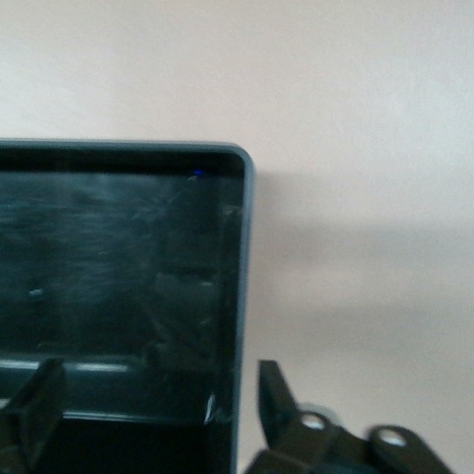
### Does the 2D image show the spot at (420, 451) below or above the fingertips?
Below

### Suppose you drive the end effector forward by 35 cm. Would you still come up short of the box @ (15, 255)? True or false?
False

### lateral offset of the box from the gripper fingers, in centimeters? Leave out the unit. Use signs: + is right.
-12.9

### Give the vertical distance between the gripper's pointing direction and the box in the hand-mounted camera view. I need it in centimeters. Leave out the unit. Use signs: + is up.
2.3

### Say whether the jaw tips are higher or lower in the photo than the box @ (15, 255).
Lower

